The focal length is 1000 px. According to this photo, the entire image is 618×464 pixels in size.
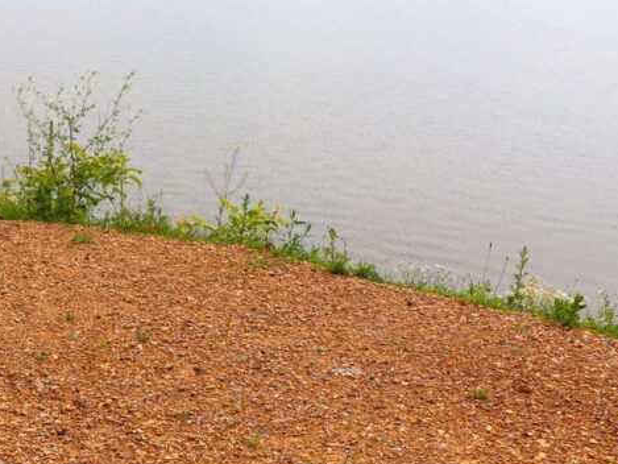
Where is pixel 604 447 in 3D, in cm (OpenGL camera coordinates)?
(184, -135, -648)

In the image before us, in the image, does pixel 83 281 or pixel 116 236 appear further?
pixel 116 236

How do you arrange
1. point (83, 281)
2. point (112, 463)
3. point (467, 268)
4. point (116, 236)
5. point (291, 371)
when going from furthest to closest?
1. point (467, 268)
2. point (116, 236)
3. point (83, 281)
4. point (291, 371)
5. point (112, 463)

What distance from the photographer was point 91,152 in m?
12.0

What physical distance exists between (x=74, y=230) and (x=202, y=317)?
102 inches

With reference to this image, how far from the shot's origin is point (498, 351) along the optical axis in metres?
7.76

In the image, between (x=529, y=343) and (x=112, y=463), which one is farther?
(x=529, y=343)

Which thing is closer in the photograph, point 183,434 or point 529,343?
point 183,434

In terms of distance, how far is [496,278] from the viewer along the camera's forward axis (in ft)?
42.4

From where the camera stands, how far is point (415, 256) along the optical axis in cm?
1349

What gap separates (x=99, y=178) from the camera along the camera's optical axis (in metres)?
10.5

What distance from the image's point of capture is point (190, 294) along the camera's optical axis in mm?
8248

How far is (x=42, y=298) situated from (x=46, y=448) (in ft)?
7.84

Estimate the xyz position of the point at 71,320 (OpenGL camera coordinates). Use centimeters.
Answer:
(-177, -67, -735)

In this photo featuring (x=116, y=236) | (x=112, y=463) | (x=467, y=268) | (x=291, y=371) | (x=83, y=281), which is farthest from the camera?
(x=467, y=268)

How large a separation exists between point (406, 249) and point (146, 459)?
27.9ft

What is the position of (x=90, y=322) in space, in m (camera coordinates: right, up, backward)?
(-1.64, -0.68, -7.38)

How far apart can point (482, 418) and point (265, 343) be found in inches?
66.1

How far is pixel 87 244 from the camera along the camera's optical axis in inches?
366

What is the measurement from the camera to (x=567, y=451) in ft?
20.9

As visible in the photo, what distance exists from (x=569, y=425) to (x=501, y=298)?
3.29m

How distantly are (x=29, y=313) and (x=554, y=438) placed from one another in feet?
12.6

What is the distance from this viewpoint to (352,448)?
6026mm
